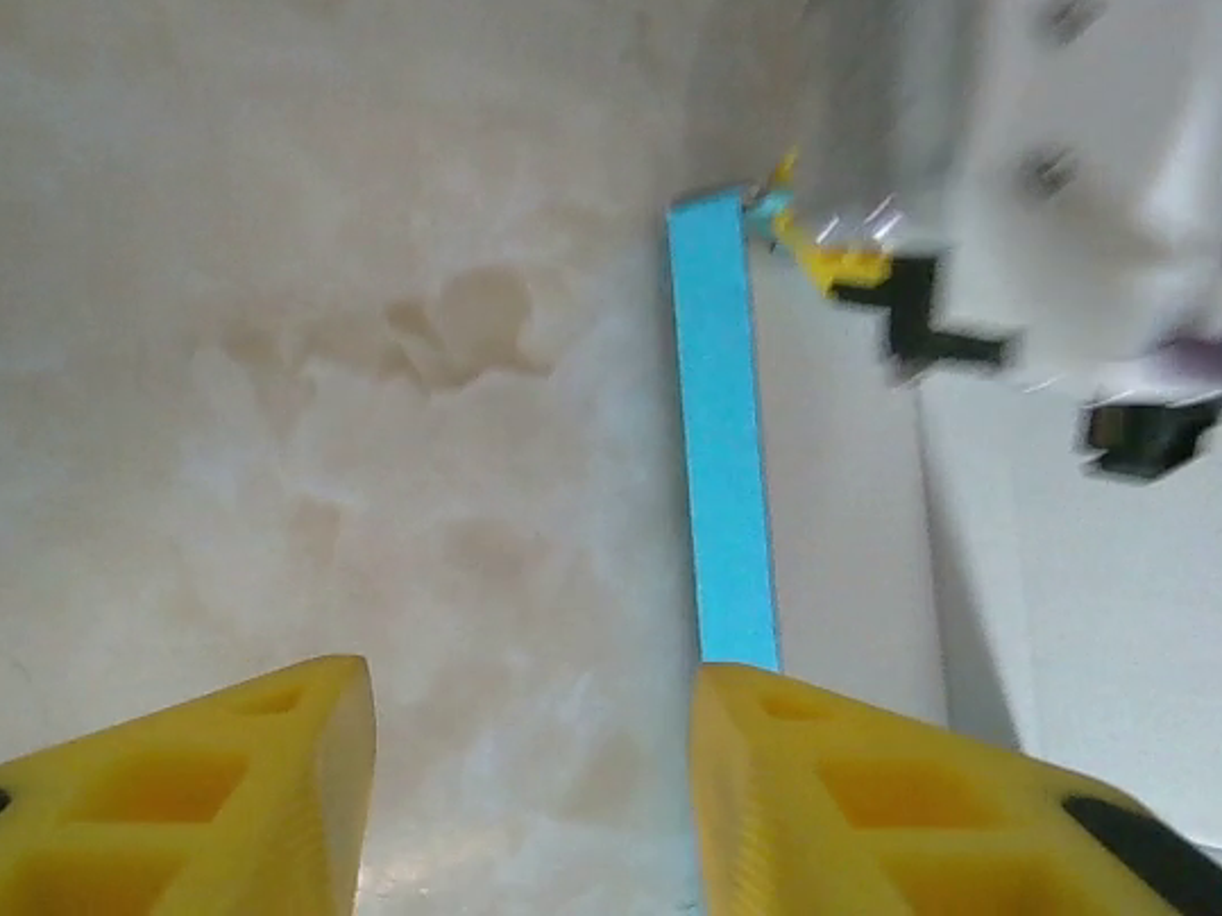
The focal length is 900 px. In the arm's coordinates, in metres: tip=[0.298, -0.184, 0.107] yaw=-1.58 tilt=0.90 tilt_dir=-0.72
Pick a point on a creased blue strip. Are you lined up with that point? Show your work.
Creased blue strip: pixel (708, 280)
Where the gripper would land, going straight down: (215, 632)
Gap right in the image ≈ 0.109 m
Gap up in the image ≈ 0.082 m
Image right, in the arm's axes = (cos(yaw), sin(yaw)) = (cos(-1.58), sin(-1.58)) = (-0.009, -1.000)
Image up, in the arm's axes = (-sin(yaw), cos(yaw)) = (1.000, -0.009)
Move = gap right × image right + gap up × image up = 0.109 × (-0.009, -1.000) + 0.082 × (1.000, -0.009) = (0.081, -0.110) m
New position = tip + move = (0.298, -0.184) + (0.081, -0.110) = (0.379, -0.294) m
Distance to move = √(0.081² + (-0.110)²) = 0.137 m
Lined up (within 0.02 m)? 0.137 ≥ 0.02, so no
